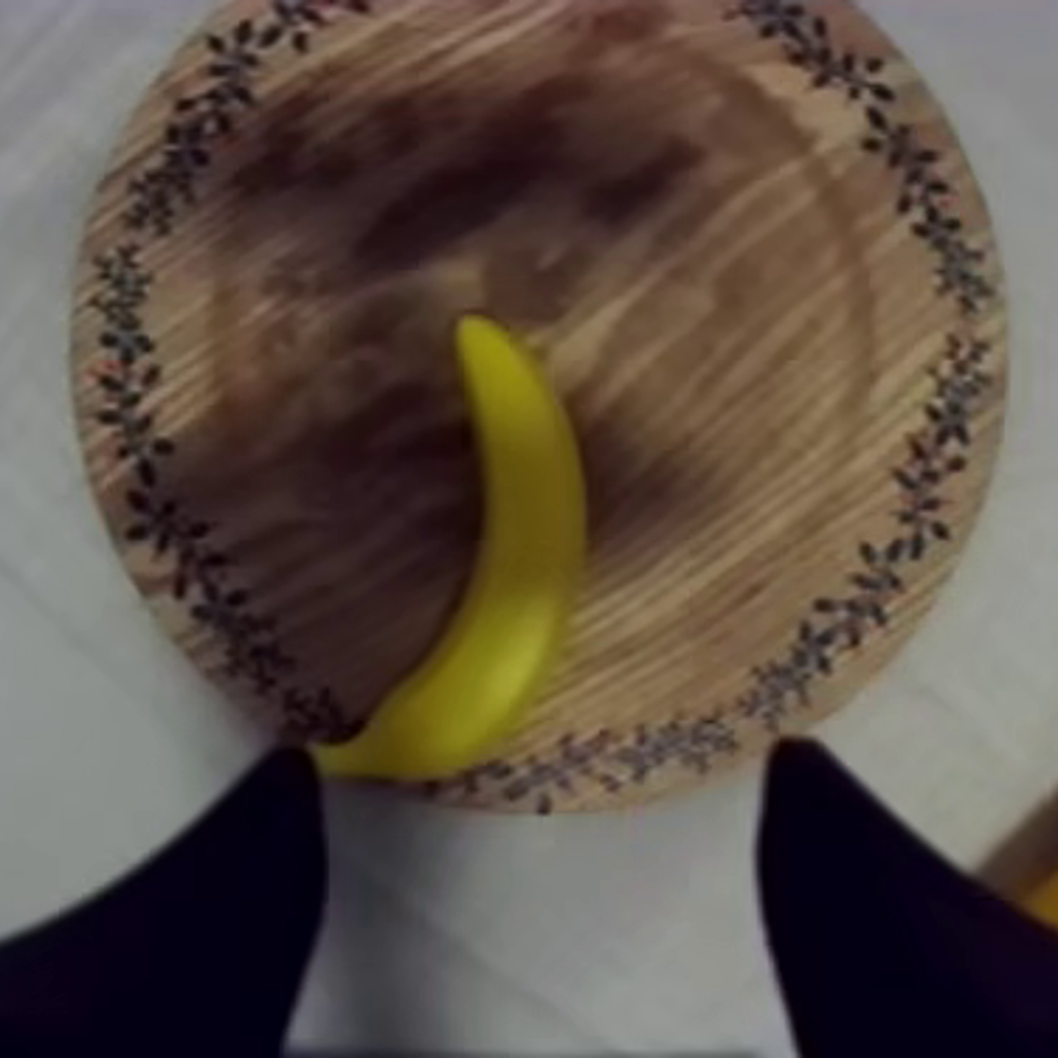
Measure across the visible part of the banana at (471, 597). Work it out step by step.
True span ≈ 12.3 cm
Edges: (411, 777), (546, 380)
Apparent span = √((546 - 411)² + (777 - 380)²) = 419 px
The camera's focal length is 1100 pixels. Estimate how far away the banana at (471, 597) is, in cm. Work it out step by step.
Depth = focal length · true span / apparent span = 1100 · 12.3 / 419 = 32.3 cm
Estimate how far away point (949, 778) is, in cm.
36.9
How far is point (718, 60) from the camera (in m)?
0.330
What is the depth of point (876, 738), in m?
0.364
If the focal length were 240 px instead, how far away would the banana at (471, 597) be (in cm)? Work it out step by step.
Depth = focal length · true span / apparent span = 240 · 12.3 / 419 = 7.0 cm
